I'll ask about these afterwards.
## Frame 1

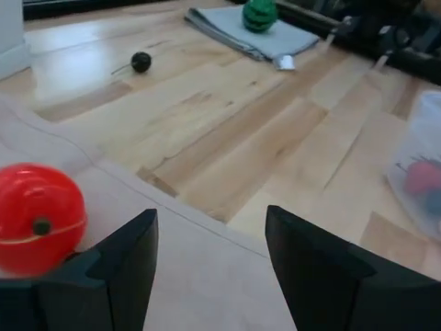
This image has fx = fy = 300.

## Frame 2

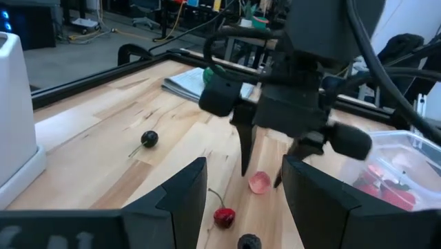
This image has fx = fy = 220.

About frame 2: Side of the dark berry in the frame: left.
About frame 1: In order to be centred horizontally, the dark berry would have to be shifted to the right.
